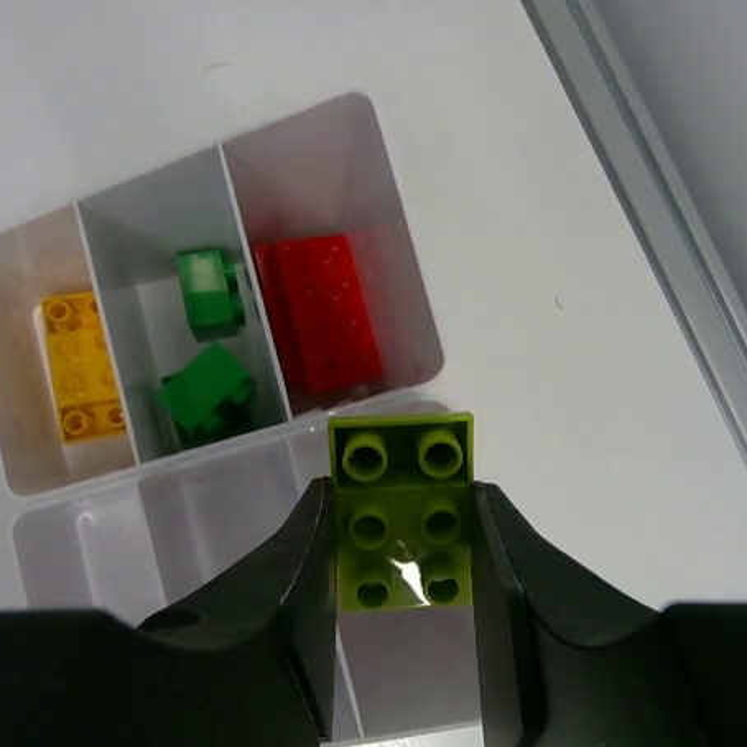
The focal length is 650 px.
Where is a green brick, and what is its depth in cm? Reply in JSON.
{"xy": [402, 469], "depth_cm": 14.0}
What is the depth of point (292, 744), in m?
0.07
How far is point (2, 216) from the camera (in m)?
0.29
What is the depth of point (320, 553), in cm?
10.2
